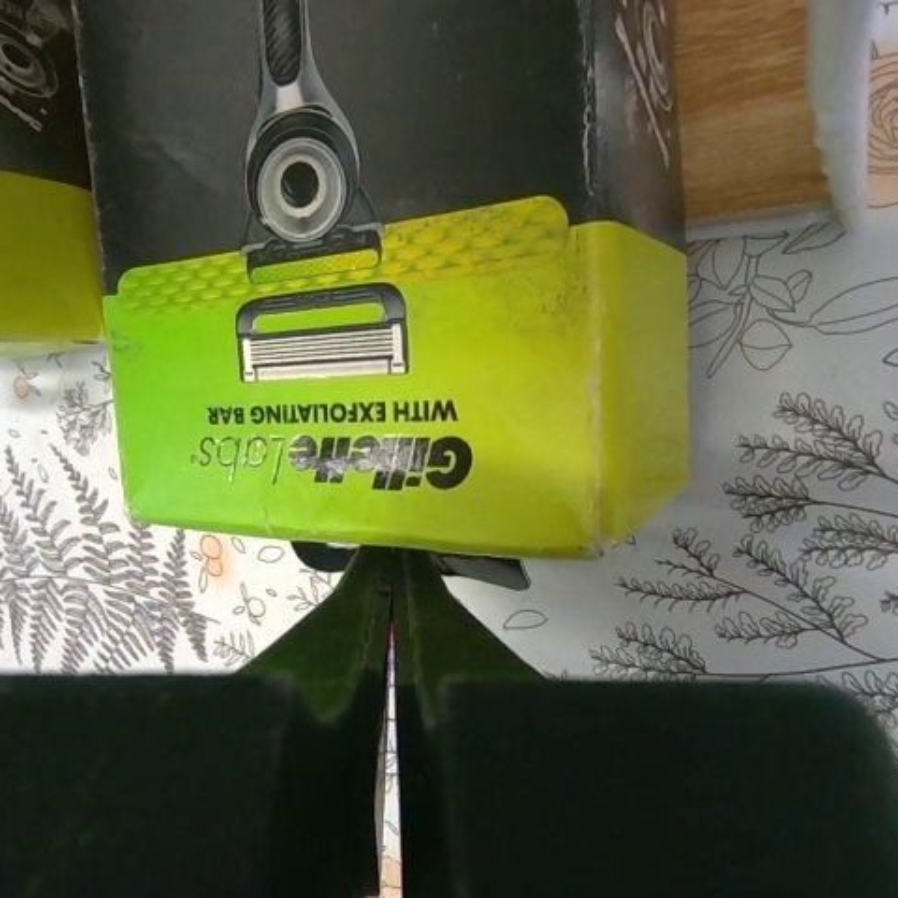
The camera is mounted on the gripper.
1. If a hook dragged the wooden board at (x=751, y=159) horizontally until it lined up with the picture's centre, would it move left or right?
Left
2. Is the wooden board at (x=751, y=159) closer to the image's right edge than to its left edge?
Yes
